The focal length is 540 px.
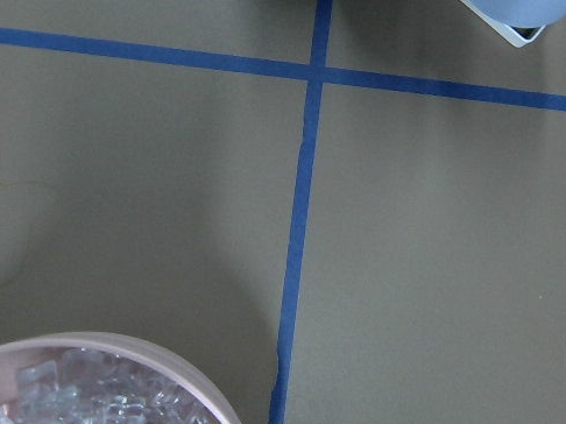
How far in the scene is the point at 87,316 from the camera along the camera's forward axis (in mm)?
354

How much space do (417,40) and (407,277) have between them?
6.05 inches

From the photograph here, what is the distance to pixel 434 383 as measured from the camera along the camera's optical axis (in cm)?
35.6

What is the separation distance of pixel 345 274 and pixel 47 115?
0.215 m

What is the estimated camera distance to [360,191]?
34.6cm

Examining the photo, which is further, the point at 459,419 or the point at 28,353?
the point at 459,419

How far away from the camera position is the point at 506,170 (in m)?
0.344

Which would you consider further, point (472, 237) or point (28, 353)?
point (472, 237)

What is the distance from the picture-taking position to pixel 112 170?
0.346 m

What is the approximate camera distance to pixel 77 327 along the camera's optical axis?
13.96 inches

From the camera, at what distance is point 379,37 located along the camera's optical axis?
337 mm

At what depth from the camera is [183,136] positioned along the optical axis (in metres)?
0.344

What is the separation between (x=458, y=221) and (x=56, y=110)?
0.875 feet

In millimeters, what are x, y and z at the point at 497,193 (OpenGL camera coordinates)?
(140, 12, -345)

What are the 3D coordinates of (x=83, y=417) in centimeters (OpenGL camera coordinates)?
(-11.3, -11.7, -31.8)

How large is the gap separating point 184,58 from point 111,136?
0.223 ft

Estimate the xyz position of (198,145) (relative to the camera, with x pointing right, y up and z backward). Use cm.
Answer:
(-5.4, 4.3, -34.5)

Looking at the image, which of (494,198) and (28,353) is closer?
(28,353)

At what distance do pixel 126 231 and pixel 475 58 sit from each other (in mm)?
250

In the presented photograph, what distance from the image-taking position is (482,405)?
357mm

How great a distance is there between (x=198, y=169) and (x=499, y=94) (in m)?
0.200
